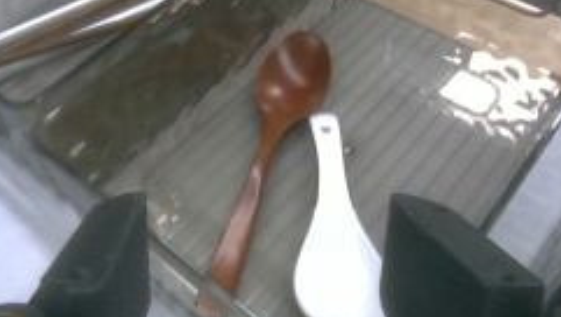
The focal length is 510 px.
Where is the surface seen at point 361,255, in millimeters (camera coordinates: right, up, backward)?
(36, -44, -231)

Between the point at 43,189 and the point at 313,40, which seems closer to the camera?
the point at 43,189

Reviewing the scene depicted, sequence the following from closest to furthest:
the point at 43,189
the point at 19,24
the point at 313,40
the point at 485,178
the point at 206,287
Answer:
the point at 206,287 → the point at 43,189 → the point at 485,178 → the point at 313,40 → the point at 19,24

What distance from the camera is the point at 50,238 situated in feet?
0.799

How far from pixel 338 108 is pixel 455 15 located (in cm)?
10.4

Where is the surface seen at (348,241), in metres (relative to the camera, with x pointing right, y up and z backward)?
(0.030, -0.038, -0.236)

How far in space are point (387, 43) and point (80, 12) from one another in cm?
20.7

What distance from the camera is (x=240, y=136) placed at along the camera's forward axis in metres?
0.288

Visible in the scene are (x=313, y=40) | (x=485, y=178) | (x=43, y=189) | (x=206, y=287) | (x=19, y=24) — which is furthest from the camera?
(x=19, y=24)

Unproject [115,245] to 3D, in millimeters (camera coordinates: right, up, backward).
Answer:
(-26, -14, -77)

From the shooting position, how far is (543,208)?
0.274 meters

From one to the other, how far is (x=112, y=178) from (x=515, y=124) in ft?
0.744

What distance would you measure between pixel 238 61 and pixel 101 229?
0.238 m

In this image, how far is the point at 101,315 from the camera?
0.217 ft

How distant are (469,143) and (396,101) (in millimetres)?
47

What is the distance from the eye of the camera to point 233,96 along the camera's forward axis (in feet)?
1.001

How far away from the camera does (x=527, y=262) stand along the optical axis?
0.256m

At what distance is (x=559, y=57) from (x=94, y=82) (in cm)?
26.4

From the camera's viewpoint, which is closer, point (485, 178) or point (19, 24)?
point (485, 178)

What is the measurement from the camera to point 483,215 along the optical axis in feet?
0.874

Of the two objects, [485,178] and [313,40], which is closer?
[485,178]

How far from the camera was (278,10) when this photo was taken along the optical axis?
1.050 ft

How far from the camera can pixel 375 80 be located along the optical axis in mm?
321
